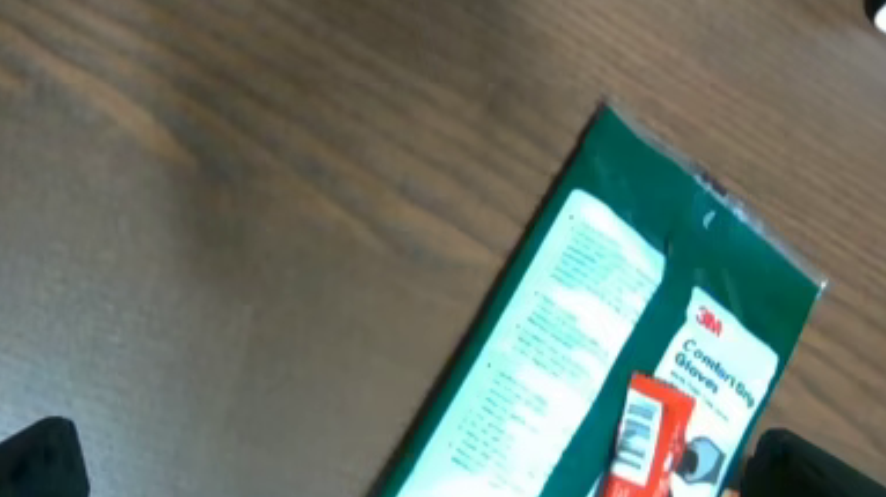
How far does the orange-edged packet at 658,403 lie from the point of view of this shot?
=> 0.303 meters.
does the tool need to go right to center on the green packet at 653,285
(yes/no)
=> Yes.
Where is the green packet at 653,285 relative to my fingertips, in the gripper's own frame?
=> Right 0.097 meters; down 0.095 meters; forward 0.195 meters.
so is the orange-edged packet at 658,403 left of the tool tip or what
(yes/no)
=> No.
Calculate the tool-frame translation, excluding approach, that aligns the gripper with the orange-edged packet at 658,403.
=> Right 0.097 meters; down 0.133 meters.
